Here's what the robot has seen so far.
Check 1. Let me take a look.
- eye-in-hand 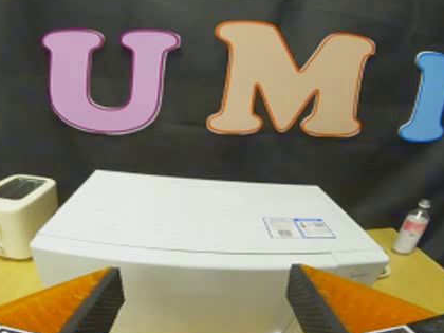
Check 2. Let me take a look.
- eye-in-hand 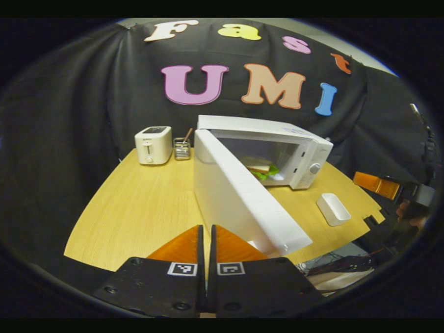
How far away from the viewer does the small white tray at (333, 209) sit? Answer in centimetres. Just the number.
38.2

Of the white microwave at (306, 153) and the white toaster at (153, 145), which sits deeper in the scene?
white toaster

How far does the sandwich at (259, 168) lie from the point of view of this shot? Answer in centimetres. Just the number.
49.9

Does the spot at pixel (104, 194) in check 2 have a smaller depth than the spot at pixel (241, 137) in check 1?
yes

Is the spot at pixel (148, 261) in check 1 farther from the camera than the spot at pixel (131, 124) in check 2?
no

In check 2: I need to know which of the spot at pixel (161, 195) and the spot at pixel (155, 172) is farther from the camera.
spot at pixel (155, 172)

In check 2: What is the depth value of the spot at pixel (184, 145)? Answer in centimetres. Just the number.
69.1

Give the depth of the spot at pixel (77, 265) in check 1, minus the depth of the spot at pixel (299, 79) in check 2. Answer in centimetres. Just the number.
-35.4

